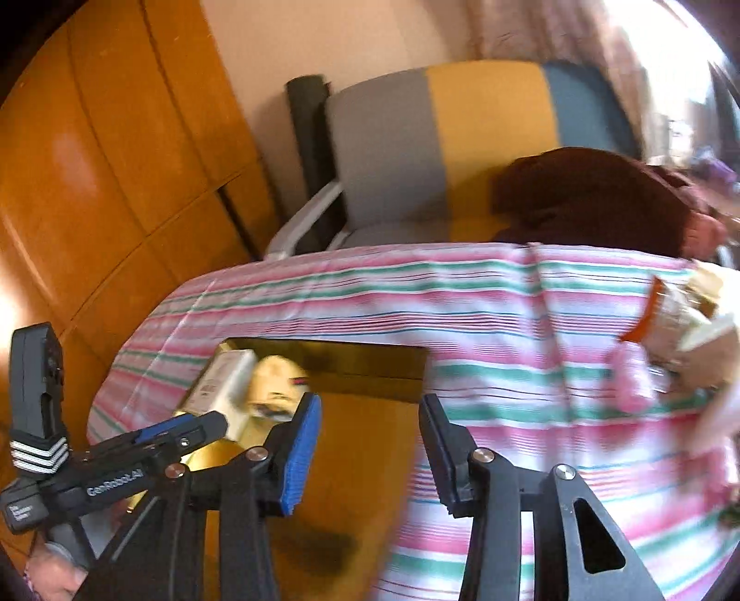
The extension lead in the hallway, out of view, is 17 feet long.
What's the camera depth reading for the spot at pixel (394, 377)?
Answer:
27.7 centimeters.
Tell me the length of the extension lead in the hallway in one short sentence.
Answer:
The extension lead is 17 feet long.
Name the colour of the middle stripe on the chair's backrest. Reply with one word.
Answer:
Yellow
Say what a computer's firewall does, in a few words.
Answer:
Filters network traffic
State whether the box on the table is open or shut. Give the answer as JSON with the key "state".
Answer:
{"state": "open"}
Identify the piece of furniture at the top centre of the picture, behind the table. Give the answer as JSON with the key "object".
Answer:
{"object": "chair"}
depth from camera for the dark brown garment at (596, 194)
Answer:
43.9 centimeters.
